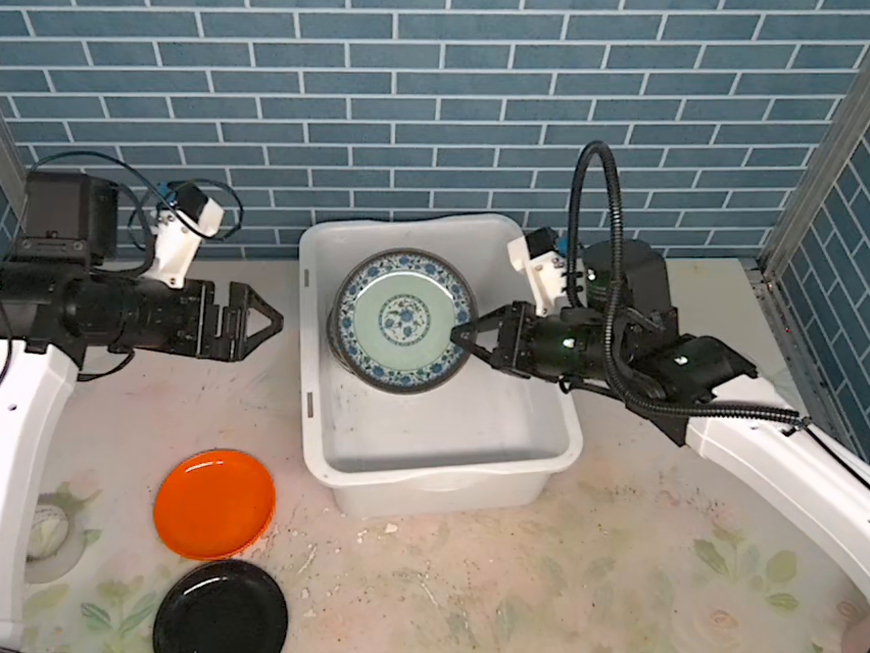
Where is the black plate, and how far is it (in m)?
(222, 624), 0.856 m
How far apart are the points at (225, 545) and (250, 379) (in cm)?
25.9
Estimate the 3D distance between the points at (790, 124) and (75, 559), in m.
1.121
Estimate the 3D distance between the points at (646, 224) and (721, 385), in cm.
70.5
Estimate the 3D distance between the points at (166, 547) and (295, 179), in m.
0.557
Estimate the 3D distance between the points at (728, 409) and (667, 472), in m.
0.477
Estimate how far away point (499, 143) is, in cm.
109.6
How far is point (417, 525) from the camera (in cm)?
94.2
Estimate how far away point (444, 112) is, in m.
1.058
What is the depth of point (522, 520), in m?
0.951
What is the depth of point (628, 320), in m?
0.611
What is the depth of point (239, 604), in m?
0.869
